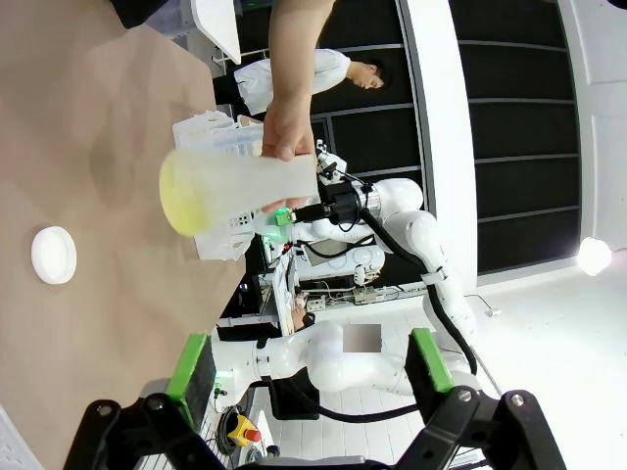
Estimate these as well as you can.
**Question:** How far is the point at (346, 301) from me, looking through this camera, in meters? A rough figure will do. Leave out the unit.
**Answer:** 5.19

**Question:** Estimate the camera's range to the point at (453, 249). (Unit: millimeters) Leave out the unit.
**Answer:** 4615

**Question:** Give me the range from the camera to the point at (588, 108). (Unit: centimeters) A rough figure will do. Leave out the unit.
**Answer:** 390

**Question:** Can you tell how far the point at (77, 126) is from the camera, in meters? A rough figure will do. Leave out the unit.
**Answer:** 0.32

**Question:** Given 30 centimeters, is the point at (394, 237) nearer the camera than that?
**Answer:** No

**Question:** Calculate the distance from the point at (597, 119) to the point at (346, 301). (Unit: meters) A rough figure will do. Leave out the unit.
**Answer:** 4.78

